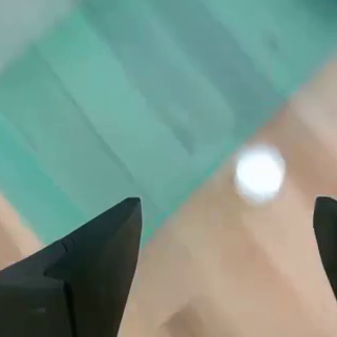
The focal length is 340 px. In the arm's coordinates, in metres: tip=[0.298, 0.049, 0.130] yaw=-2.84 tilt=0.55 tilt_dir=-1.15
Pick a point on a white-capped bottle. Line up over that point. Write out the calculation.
White-capped bottle: pixel (257, 172)
Spot straight below the gripper: (217, 210)
Error right in the picture ≈ 0.030 m
Error up in the picture ≈ 0.028 m
Picture right, in the arm's axes = (cos(yaw), sin(yaw)) = (cos(-2.84), sin(-2.84)) = (-0.955, -0.297)
Picture up, in the arm's axes = (-sin(yaw), cos(yaw)) = (0.297, -0.955)
Move = error right × picture right + error up × picture up = 0.030 × (-0.955, -0.297) + 0.028 × (0.297, -0.955) = (-0.020, -0.036) m
New position = tip + move = (0.298, 0.049) + (-0.020, -0.036) = (0.278, 0.013) m
Length of the move = √((-0.020)² + (-0.036)²) = 0.041 m
Lined up before the move (within 0.02 m)? 0.041 ≥ 0.02, so no
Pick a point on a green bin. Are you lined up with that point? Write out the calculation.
Green bin: pixel (135, 75)
Spot straight below the gripper: (217, 210)
Error right in the picture ≈ -0.064 m
Error up in the picture ≈ 0.106 m
Picture right, in the arm's axes = (cos(yaw), sin(yaw)) = (cos(-2.84), sin(-2.84)) = (-0.955, -0.297)
Picture up, in the arm's axes = (-sin(yaw), cos(yaw)) = (0.297, -0.955)
Move = error right × picture right + error up × picture up = -0.064 × (-0.955, -0.297) + 0.106 × (0.297, -0.955) = (0.093, -0.082) m
New position = tip + move = (0.298, 0.049) + (0.093, -0.082) = (0.391, -0.033) m
Length of the move = √(0.093² + (-0.082)²) = 0.124 m
Lined up (within 0.02 m)? 0.124 ≥ 0.02, so no
